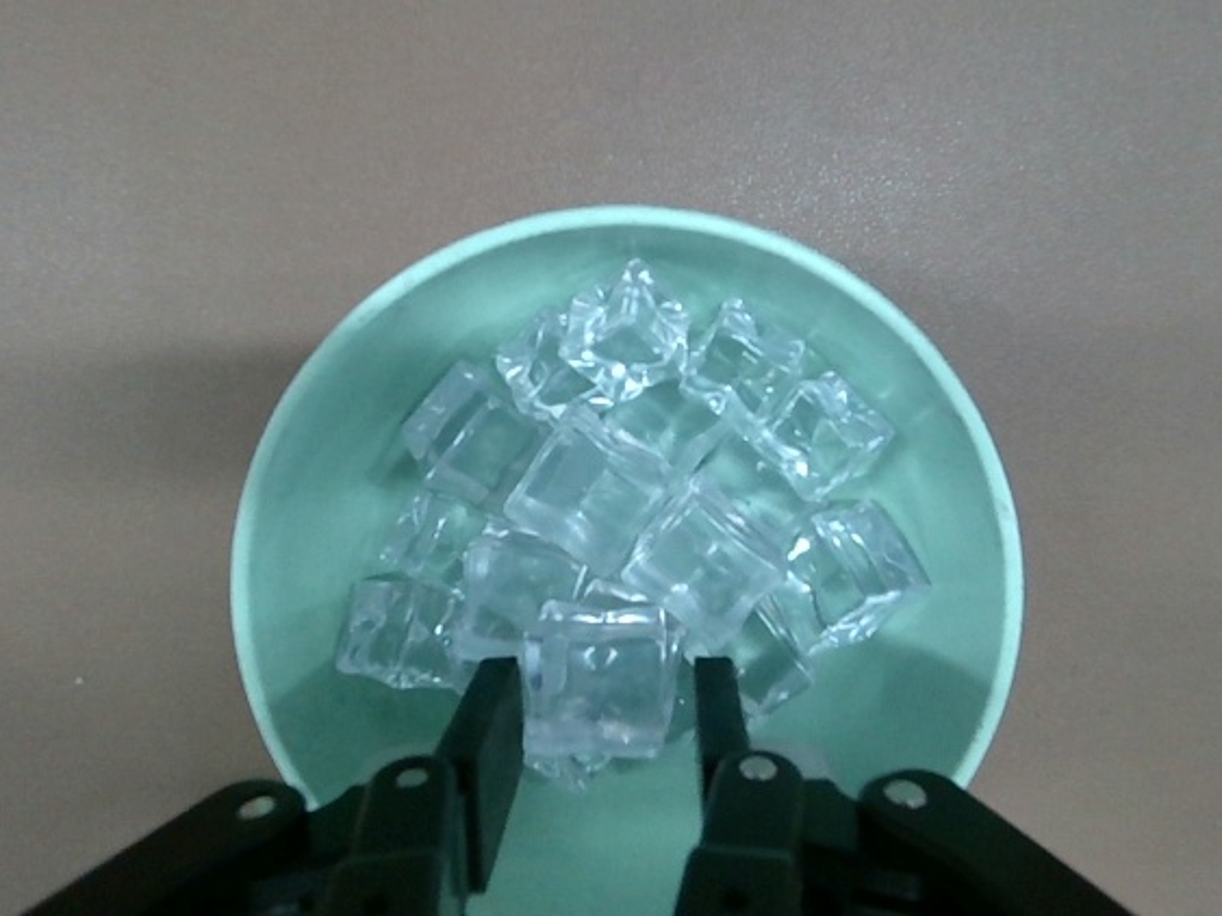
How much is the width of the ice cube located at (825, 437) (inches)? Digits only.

0.8

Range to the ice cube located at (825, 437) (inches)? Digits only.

6.3

